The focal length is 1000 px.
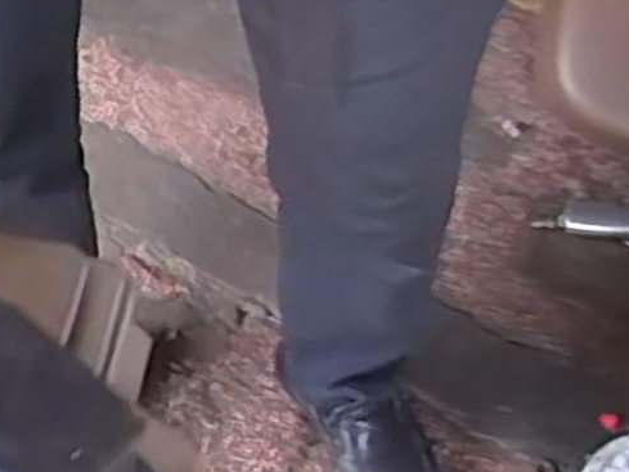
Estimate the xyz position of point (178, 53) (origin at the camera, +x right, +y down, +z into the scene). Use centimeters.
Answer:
(-18.5, -24.8, 135.2)

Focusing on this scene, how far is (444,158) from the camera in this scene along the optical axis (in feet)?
2.140

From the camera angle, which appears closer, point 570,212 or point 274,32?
point 274,32

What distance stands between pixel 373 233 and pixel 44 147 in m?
0.240

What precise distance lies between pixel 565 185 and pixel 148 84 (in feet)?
1.772

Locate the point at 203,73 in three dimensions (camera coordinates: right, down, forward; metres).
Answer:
(-0.146, -0.214, 1.320)

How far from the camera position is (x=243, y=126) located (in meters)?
1.241

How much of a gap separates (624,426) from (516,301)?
0.600ft

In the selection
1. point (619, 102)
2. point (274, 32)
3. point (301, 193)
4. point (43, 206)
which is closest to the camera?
point (274, 32)

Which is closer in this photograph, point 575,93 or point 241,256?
point 241,256

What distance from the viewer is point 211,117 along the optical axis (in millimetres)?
1263

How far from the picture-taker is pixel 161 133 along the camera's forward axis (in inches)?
49.00

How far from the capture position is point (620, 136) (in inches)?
48.21

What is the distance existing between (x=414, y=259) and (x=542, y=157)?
61.8cm

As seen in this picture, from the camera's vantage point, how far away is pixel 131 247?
112.1 cm

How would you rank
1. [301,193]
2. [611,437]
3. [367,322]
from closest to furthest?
[301,193] → [367,322] → [611,437]

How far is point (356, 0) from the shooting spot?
0.537m

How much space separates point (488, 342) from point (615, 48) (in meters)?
0.470

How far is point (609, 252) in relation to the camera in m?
1.171

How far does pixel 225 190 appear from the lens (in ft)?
3.846

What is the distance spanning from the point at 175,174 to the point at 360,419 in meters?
0.430

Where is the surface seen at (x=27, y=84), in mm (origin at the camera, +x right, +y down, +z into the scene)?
(-183, -97, 632)

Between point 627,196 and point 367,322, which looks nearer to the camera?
point 367,322
